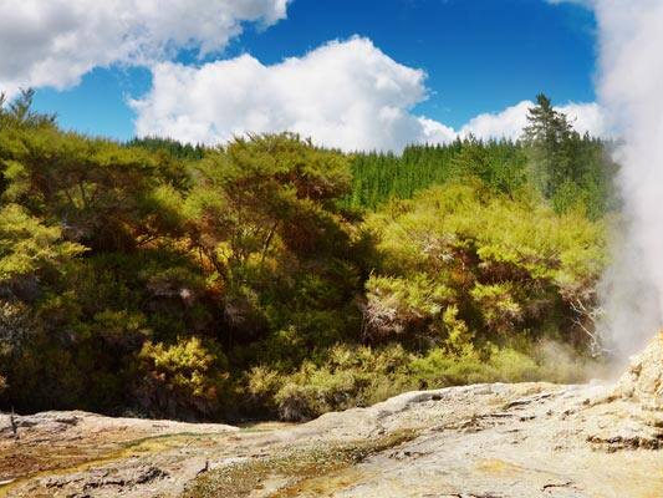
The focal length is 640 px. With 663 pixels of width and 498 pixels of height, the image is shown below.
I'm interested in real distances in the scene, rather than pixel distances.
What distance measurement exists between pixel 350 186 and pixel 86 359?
8.07 metres

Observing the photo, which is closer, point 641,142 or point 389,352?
point 641,142

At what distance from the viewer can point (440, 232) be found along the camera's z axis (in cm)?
1955

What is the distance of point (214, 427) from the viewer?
446 inches

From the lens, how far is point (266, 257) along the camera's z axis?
61.3 ft

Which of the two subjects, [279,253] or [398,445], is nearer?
[398,445]

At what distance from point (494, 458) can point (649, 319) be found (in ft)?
38.2

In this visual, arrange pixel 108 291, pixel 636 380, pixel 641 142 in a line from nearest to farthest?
1. pixel 636 380
2. pixel 641 142
3. pixel 108 291

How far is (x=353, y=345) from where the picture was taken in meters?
16.9

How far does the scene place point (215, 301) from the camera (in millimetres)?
17872

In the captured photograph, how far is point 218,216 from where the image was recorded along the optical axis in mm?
18428

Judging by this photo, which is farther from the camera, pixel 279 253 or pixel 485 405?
pixel 279 253

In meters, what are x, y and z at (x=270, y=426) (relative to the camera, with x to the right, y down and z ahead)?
(-1.26, 3.78, 13.99)

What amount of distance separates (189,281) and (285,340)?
2851 millimetres

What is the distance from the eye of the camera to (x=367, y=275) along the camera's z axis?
1918cm

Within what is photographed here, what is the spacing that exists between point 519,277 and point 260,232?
784 cm

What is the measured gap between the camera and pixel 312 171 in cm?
1795

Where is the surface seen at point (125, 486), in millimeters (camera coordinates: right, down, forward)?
(-2286, 2661, 7597)

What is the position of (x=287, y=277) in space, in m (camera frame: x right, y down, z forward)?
(-1.15, 0.77, 17.94)

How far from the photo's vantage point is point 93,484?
769 centimetres

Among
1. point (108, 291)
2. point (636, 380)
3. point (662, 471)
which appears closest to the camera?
point (662, 471)

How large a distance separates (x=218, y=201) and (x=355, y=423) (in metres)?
9.58

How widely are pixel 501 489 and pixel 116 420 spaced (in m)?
7.65
